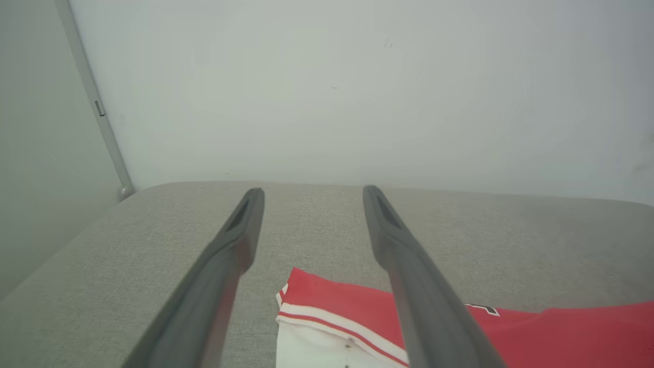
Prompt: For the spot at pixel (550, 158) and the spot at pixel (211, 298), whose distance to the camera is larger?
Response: spot at pixel (550, 158)

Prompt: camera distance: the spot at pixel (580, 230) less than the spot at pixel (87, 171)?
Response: yes

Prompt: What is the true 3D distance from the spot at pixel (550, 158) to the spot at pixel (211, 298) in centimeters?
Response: 82.2

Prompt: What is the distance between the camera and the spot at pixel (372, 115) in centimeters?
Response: 59.0

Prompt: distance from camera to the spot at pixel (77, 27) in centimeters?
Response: 50.7

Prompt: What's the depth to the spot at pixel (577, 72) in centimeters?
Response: 52.7

